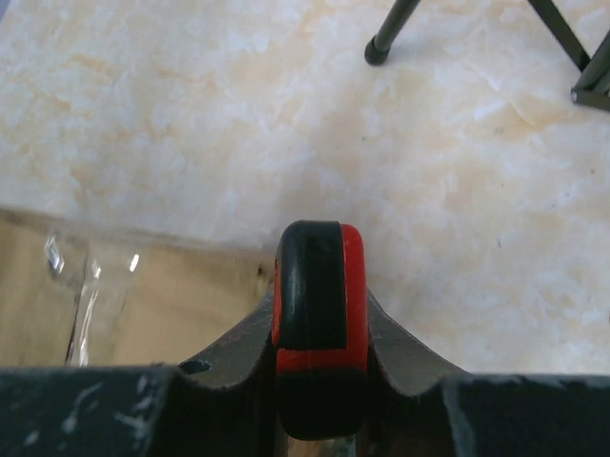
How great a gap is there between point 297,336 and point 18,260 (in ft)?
1.471

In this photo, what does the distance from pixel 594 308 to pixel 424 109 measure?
0.184m

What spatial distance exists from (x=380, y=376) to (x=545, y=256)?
25.4 cm

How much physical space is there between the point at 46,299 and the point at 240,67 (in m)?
0.286

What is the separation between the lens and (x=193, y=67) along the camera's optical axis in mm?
393

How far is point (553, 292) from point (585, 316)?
25 mm

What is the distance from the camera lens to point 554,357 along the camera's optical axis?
26.1 cm

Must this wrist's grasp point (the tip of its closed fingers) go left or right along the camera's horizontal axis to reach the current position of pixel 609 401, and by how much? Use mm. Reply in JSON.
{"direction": "right", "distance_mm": 17}

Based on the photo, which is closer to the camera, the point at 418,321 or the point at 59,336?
the point at 418,321

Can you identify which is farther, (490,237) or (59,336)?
(59,336)

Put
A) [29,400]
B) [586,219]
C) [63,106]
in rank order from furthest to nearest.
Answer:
[63,106]
[586,219]
[29,400]

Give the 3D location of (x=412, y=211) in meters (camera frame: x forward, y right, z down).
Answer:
(0.306, 0.081, -0.013)

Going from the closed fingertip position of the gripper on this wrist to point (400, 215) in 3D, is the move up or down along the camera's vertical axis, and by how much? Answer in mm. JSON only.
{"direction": "up", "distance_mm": 31}

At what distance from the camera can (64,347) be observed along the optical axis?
0.394m

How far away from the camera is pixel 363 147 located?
32.5cm

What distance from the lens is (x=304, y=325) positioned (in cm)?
8.1

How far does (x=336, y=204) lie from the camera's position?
327 millimetres

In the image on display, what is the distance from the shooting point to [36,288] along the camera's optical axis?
414mm

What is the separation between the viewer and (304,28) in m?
0.358

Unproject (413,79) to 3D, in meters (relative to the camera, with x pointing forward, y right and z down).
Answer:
(0.319, 0.085, -0.117)

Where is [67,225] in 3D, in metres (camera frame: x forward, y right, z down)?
(0.418, -0.231, -0.003)

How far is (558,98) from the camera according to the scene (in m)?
0.280

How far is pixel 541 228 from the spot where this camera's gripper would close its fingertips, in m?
0.201

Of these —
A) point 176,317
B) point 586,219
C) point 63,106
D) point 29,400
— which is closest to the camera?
point 29,400

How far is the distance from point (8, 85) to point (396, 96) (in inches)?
16.89

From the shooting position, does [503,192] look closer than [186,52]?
Yes

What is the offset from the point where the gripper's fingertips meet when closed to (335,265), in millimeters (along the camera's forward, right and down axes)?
(-66, -1, -14)
